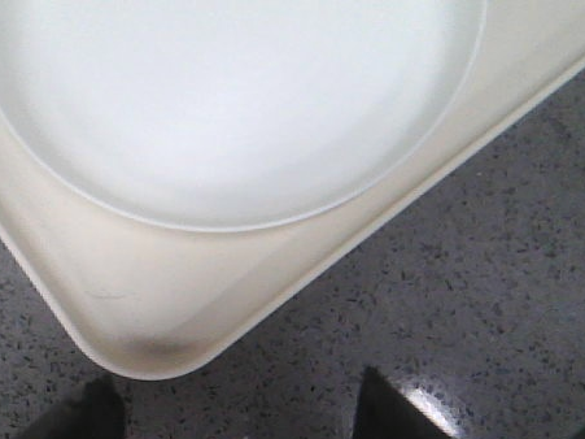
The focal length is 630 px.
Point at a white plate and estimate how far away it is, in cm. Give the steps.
Pixel: (215, 116)
Opposite edges: (3, 115), (441, 115)
Size in the image = 441 − 3 = 438 px
Actual size ≈ 15.9 cm
Depth = focal length × actual size ÷ size in the image = 630 × 15.9 ÷ 438 = 22.9 cm
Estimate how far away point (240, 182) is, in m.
0.235
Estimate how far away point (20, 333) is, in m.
0.234
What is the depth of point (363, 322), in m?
0.223
